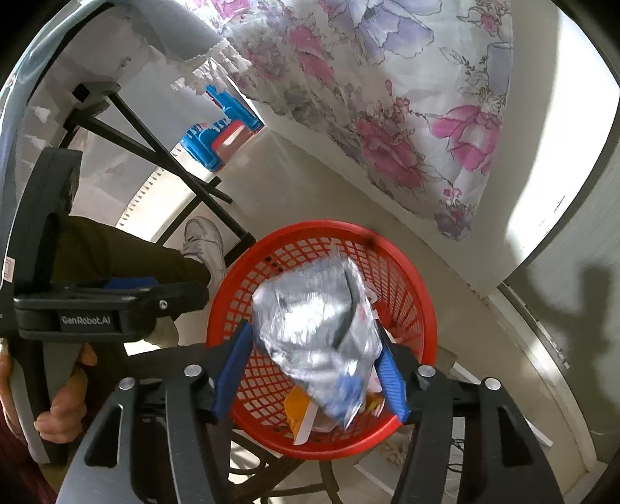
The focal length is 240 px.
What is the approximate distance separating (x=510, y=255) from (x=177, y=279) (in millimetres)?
568

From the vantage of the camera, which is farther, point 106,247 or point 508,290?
point 508,290

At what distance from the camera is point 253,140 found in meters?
1.09

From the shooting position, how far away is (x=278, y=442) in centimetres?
15.6

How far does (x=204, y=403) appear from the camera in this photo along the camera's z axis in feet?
0.21

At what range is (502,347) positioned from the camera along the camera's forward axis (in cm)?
40.1

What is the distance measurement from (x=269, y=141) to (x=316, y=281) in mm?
1109

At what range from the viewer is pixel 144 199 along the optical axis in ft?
3.40

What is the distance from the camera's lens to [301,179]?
84.3 cm

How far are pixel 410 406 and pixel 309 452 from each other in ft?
0.44

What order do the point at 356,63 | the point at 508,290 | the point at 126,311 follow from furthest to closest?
the point at 508,290, the point at 356,63, the point at 126,311

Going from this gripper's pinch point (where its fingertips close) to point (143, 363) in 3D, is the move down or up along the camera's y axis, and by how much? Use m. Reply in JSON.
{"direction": "down", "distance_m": 0.094}

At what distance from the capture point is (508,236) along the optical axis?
25.7cm

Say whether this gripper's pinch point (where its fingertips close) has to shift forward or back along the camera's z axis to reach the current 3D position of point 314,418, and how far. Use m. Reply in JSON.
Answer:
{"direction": "forward", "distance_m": 0.046}

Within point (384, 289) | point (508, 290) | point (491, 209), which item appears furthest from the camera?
point (508, 290)

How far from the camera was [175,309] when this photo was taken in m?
0.12

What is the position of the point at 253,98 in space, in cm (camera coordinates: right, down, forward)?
(-18.4, -52.2, 60.8)

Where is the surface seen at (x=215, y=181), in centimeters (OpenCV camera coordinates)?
(-35.8, -30.5, 80.1)

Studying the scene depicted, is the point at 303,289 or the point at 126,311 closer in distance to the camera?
the point at 126,311

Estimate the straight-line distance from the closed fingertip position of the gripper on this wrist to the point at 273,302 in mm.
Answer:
31

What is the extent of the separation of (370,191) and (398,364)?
63.5cm

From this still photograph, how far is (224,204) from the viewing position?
960 millimetres

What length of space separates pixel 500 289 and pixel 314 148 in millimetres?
725

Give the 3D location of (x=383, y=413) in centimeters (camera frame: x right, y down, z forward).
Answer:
(5.6, 11.7, 15.4)

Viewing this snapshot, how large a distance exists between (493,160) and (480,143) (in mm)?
29

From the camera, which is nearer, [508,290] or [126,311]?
[126,311]

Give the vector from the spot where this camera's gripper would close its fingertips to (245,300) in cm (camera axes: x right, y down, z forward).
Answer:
(-7.5, 0.5, 12.6)
